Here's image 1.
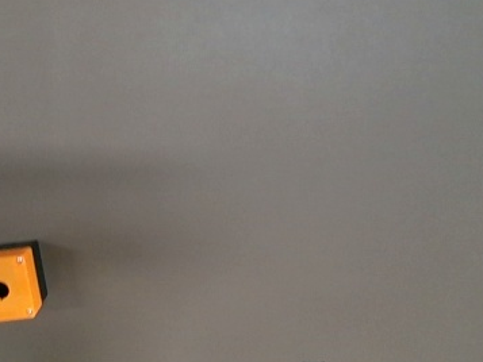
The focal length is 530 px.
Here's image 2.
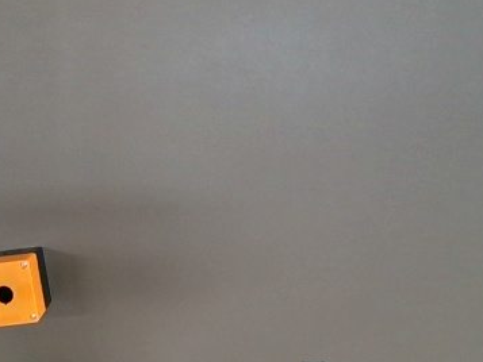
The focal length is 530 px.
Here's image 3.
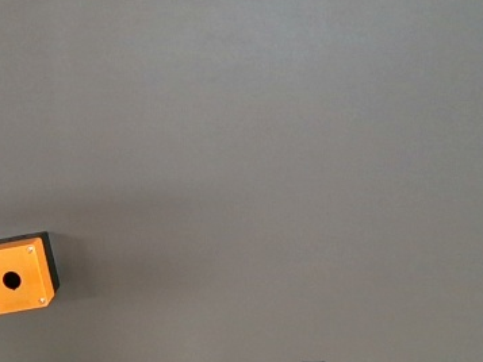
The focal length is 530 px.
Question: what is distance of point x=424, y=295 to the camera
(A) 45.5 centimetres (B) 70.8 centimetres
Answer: B

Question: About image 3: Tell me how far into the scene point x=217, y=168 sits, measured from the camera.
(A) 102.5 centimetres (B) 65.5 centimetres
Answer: B

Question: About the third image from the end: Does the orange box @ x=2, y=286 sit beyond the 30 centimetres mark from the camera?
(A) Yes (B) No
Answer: A

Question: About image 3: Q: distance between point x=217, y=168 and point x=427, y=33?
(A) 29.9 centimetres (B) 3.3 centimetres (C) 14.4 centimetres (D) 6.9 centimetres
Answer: A

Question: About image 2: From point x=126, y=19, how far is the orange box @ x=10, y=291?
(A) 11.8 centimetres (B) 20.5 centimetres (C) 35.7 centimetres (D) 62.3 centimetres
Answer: C

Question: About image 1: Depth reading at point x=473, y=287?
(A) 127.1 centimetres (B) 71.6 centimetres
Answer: B

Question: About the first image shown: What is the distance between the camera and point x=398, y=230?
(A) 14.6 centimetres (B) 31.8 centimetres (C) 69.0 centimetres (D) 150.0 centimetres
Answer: C

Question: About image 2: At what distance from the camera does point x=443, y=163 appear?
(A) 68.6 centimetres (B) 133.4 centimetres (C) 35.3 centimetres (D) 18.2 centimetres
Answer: A

